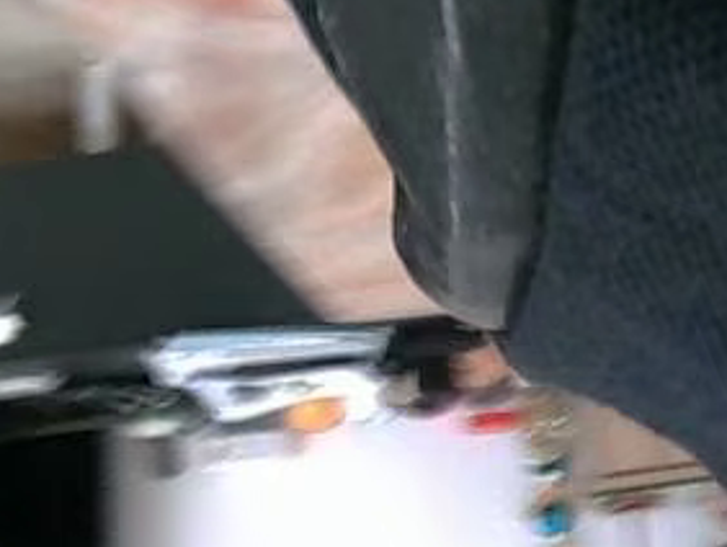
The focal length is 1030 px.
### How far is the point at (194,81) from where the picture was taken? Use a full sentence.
From where the picture was taken, the point at (194,81) is about 47.6 centimetres away.

